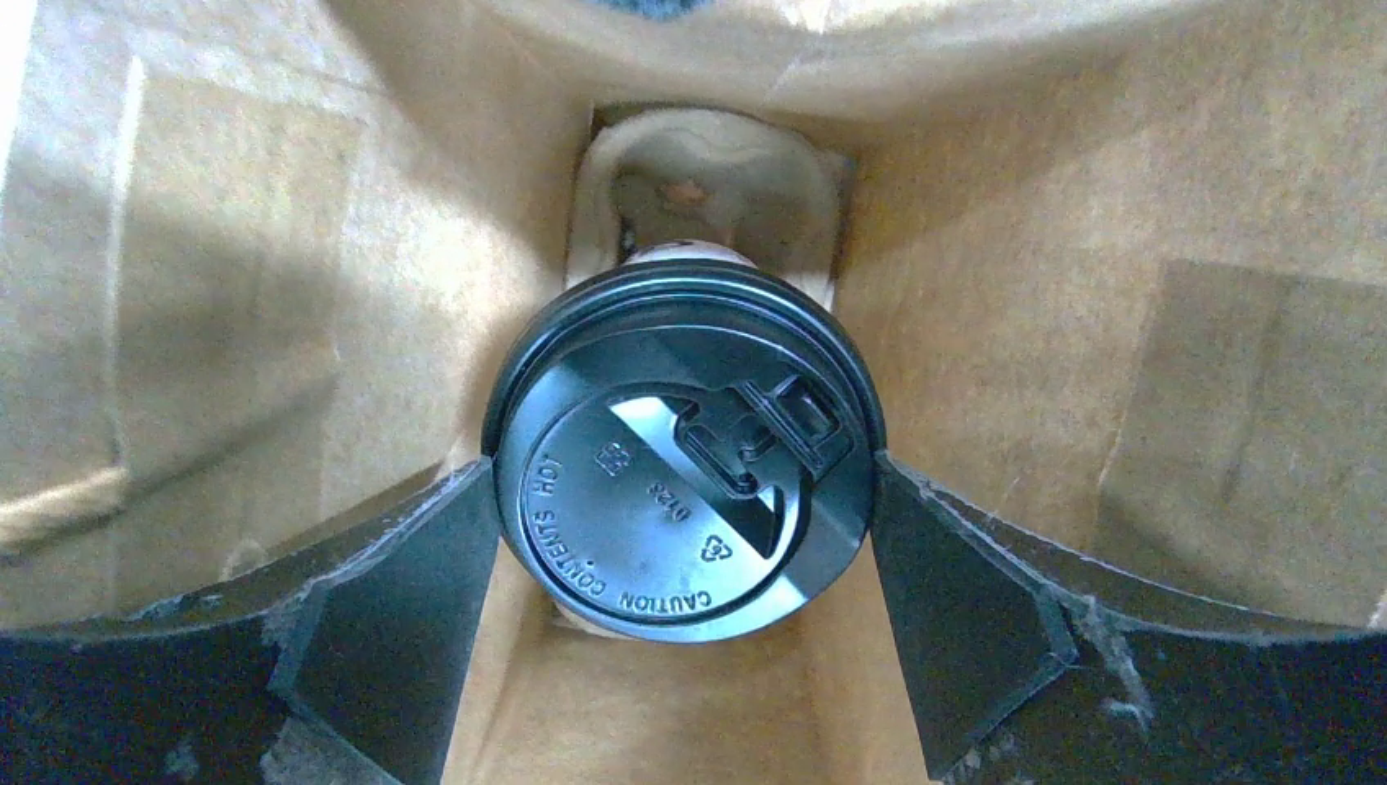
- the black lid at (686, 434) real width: 7.7 cm.
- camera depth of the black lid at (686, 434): 13.5 cm.
